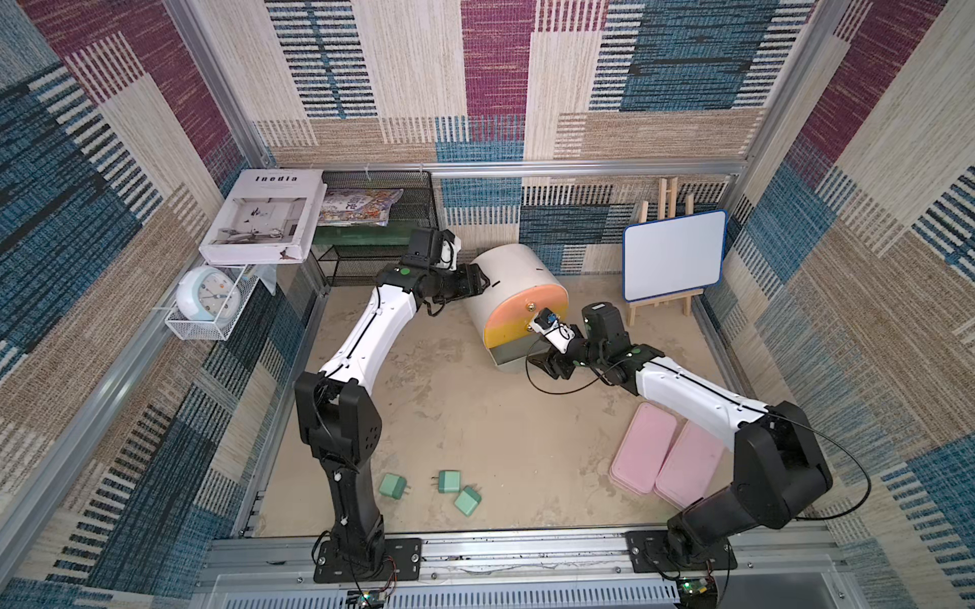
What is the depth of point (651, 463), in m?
0.85
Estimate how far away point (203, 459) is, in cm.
75.9
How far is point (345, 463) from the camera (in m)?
0.53
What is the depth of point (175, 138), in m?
0.70
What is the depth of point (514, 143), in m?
0.93
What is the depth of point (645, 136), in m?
0.92
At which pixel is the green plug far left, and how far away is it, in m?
(394, 486), 0.820 m
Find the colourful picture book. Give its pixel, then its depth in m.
(345, 206), 0.859 m
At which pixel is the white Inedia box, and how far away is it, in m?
(272, 217), 0.762 m
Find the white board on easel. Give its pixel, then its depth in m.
(670, 256), 1.019 m
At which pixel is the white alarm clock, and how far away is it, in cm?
(202, 294), 65.7 cm
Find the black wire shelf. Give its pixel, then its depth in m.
(347, 255), 1.179 m
